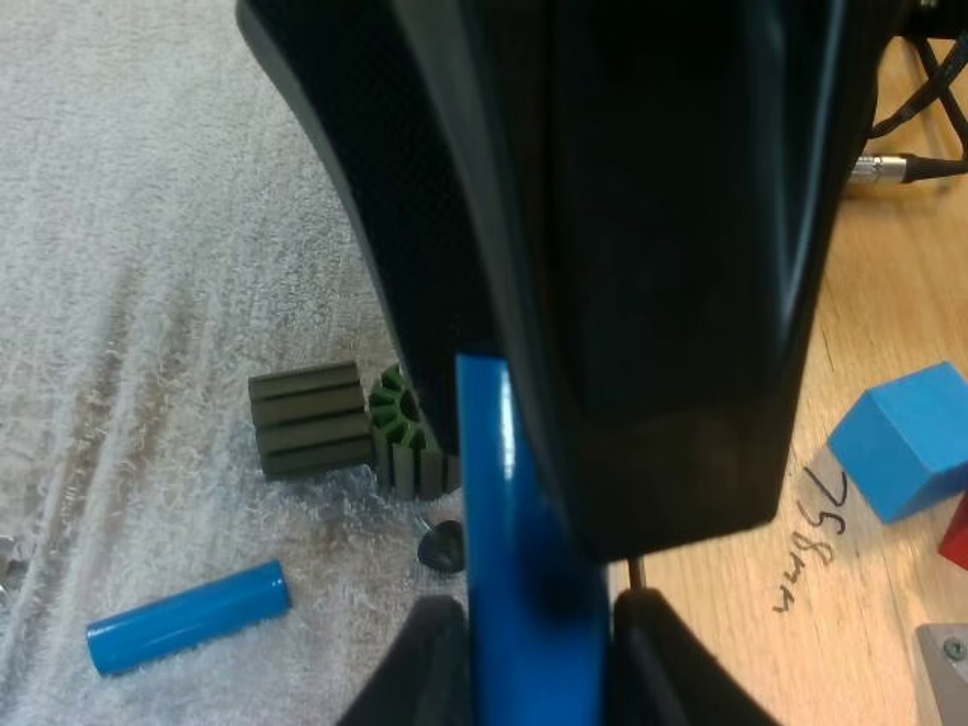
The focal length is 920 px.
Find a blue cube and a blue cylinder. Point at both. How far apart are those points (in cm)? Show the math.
Blue cube: at (899, 442), depth ≈ 34.4 cm
Blue cylinder: at (217, 608), depth ≈ 31.2 cm
Gap in the image plane ≈ 24.9 cm
Depth gap = 34.4 - 31.2 = 3.2 cm
Straight-line distance = √(gap in the image plane² + depth gap²) = √(24.9² + 3.2²) = 25.1 cm
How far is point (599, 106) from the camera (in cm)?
7.3
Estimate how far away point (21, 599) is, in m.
0.321
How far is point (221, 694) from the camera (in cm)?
31.0
